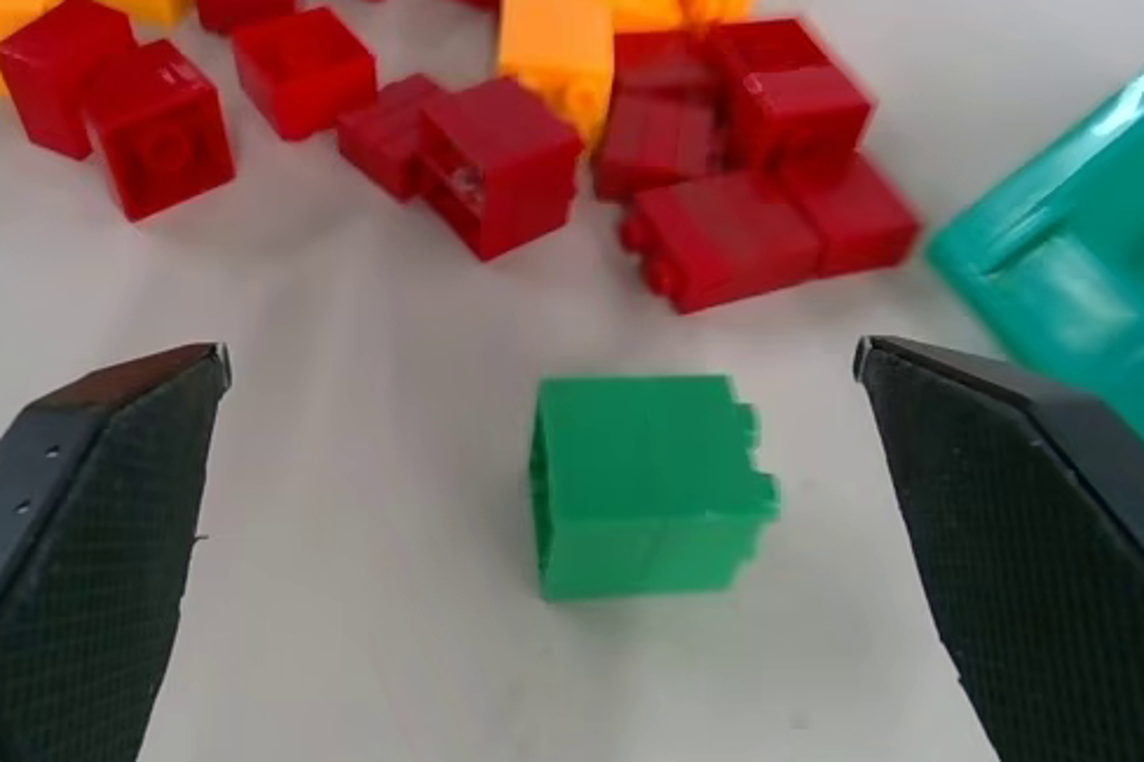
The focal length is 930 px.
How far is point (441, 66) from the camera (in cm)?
29.2
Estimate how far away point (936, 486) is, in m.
0.086
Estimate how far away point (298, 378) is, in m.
0.209
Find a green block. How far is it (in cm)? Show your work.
Location: (650, 498)
Endpoints: (652, 379), (655, 592)
Size in the image = sqrt((655 - 652)^2 + (592 - 379)^2) = 213 px
Real size ≈ 4.0 cm
Distance = focal length * real size / size in the image = 930 * 4.0 / 213 = 17.5 cm
